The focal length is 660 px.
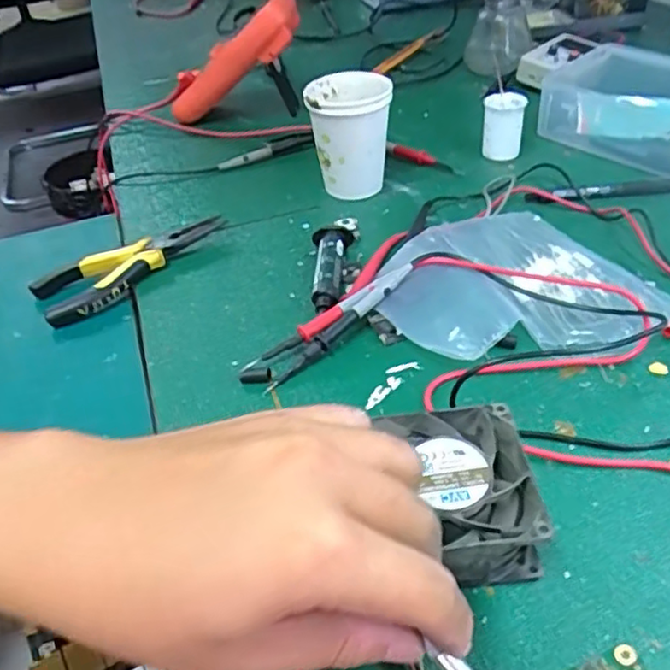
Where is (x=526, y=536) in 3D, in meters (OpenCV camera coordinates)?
(0.083, 0.088, 0.288)

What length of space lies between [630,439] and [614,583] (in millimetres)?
91

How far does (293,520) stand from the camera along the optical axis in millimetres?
176

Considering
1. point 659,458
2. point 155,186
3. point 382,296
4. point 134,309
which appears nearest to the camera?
point 659,458

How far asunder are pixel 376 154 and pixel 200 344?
23.4 centimetres

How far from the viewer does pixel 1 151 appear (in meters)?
2.57

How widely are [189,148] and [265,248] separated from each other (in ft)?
0.72

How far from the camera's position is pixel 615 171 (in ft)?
1.91

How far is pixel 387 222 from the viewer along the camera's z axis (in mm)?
560

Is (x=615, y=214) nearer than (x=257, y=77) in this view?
Yes

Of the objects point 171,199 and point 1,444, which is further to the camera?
point 171,199

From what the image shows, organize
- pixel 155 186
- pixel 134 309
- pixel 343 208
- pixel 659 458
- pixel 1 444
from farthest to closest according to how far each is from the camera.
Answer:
pixel 155 186, pixel 343 208, pixel 134 309, pixel 659 458, pixel 1 444

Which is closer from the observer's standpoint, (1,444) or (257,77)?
(1,444)

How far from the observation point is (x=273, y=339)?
1.489 feet

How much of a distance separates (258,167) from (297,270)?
187 mm

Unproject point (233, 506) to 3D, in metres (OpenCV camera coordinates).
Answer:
(-0.028, 0.047, 0.181)

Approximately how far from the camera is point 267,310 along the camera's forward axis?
1.578 ft

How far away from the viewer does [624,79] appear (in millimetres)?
711

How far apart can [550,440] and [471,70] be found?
23.27 inches

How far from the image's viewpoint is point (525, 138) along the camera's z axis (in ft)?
2.11

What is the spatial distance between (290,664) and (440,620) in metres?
0.05

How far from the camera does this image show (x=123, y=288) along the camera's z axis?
506mm

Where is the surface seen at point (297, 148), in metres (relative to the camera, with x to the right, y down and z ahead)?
(-0.038, -0.190, 0.670)
